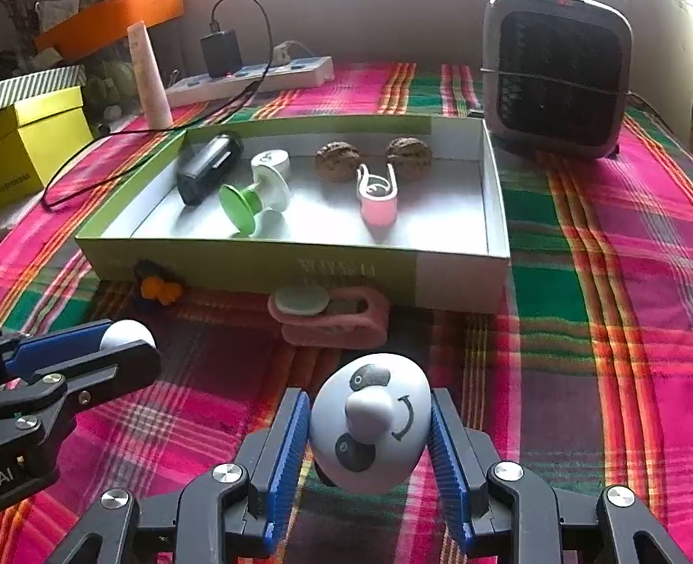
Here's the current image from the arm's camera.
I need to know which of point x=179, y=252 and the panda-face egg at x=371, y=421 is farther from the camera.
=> point x=179, y=252
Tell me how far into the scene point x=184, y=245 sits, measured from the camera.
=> 175 mm
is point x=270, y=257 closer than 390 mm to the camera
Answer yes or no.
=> yes
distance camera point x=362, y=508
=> 114 mm
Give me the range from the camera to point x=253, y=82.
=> 445 mm
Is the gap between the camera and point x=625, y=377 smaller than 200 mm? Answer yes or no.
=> yes
